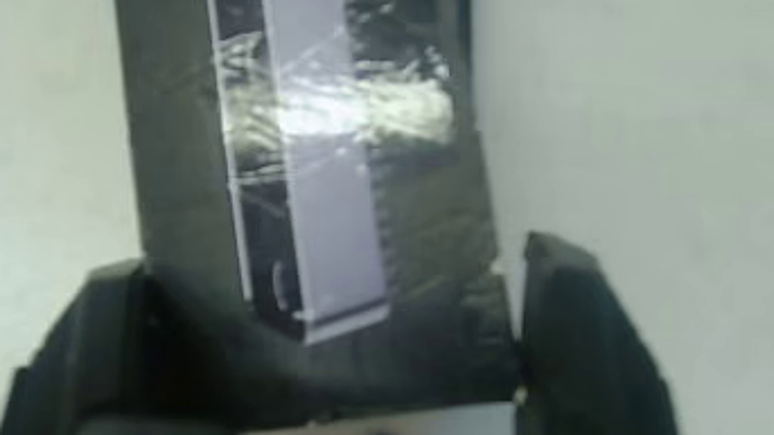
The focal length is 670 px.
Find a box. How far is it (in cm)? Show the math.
Location: (317, 226)
Endpoints: (128, 118), (465, 67)
Apparent span = √((465 - 128)² + (118 - 67)²) = 341 px
Real span ≈ 5.1 cm
Depth = focal length · real span / apparent span = 670 · 5.1 / 341 = 10.0 cm
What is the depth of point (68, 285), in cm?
13.8
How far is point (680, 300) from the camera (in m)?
0.14
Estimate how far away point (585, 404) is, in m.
0.07
